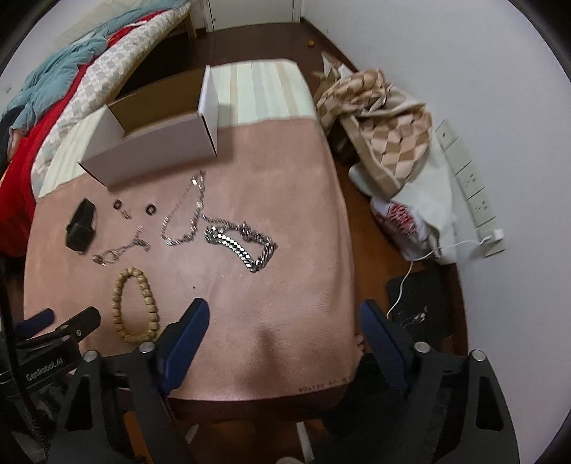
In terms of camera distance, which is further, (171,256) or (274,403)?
(171,256)

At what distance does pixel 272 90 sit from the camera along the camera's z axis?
0.29 meters

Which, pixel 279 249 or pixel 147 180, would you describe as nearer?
pixel 279 249

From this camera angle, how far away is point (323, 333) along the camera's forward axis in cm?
18.9

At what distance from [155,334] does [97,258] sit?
0.13m

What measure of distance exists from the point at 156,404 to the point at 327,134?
743 mm

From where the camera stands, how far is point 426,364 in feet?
0.18

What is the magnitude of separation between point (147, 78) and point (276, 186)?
1.68 metres

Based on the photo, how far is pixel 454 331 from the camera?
563mm

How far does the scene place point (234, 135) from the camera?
0.26 meters

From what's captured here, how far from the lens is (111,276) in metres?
0.20

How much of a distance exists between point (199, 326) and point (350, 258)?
0.570ft

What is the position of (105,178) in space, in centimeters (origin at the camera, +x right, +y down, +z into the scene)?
(-24.4, -8.8, 21.8)

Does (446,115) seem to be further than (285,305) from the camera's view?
Yes

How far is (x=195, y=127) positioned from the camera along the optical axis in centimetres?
19.3

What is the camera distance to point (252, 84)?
0.29 m

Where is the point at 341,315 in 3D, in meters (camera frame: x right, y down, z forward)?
(0.054, 0.070, 0.197)

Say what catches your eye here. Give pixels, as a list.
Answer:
- bed (54, 89)
- chunky chain (243, 243)
